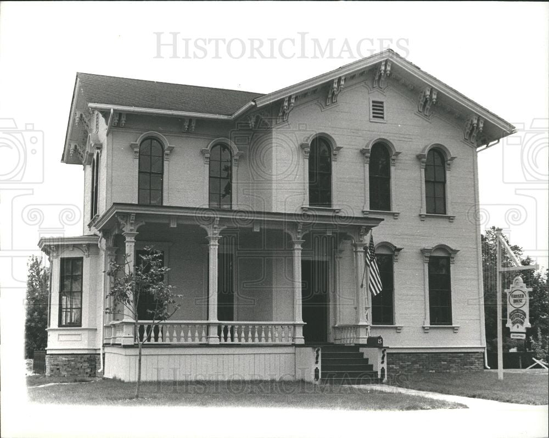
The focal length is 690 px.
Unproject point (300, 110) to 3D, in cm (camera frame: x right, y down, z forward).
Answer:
(73, -310, 1978)

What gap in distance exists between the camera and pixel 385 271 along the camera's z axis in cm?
2042

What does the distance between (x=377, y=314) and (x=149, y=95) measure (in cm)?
939

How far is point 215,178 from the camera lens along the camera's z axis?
20.2 metres

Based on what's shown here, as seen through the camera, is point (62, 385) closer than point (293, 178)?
Yes

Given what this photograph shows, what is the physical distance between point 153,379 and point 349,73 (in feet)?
33.3

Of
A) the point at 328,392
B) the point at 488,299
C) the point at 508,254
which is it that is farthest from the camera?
the point at 488,299

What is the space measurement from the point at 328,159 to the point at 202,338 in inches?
260

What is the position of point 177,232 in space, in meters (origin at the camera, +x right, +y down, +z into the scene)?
(-2.66, 0.36, 19.00)

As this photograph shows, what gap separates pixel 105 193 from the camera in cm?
1923

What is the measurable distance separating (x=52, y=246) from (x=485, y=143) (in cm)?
1366

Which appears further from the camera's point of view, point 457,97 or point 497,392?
point 457,97

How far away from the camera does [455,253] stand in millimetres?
21172

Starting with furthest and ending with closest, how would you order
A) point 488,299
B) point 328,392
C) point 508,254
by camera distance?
1. point 488,299
2. point 508,254
3. point 328,392

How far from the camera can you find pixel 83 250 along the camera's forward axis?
66.1 ft

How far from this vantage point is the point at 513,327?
15.5 meters

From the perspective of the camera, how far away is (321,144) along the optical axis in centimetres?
2006

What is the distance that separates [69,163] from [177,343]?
11.2 meters

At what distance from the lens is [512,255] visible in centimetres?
1616

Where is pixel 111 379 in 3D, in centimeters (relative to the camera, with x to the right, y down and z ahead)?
(-403, 396, 1706)

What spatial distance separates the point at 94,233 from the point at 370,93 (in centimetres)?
938

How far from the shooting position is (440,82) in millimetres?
20812
